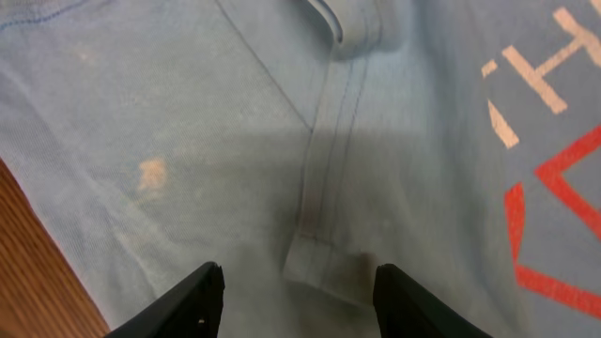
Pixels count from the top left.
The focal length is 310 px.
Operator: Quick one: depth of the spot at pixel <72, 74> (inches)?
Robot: Depth: 5.6 in.
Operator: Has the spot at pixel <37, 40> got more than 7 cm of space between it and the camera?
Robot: Yes
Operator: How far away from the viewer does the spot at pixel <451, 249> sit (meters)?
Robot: It's 0.113 m away.
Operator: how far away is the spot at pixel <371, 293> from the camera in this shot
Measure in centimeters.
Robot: Looks like 11.6 cm.
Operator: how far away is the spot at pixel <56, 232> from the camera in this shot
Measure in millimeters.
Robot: 134 mm.
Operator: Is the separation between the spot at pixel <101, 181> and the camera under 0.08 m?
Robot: No
